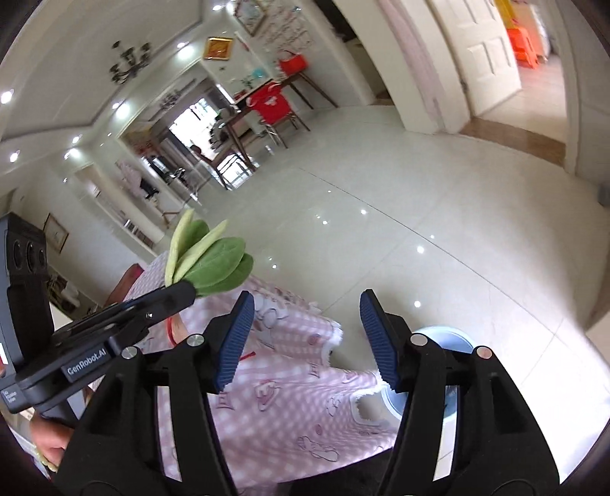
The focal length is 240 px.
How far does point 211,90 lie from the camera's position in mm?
3783

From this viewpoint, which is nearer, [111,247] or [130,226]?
[111,247]

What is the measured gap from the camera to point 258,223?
182.7 cm

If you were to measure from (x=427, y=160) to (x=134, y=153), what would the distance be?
14.967ft

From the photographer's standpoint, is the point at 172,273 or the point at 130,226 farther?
the point at 130,226

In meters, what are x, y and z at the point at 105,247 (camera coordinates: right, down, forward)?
(-2.691, 0.160, 2.287)

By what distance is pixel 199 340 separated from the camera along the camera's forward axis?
70 millimetres

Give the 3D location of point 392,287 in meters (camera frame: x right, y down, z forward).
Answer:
(0.336, 0.204, 0.870)

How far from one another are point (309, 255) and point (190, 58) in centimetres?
427.3

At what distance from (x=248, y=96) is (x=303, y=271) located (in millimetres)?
3679

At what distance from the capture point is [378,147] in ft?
5.18

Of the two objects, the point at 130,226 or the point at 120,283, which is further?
the point at 130,226

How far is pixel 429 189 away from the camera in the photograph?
3.492 feet

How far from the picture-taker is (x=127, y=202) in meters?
3.11

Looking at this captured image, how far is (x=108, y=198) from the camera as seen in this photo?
289.8cm

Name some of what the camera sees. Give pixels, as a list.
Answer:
- blue bin [442,340]

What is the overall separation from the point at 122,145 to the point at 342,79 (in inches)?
152.65

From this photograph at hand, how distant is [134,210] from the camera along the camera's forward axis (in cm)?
322.3
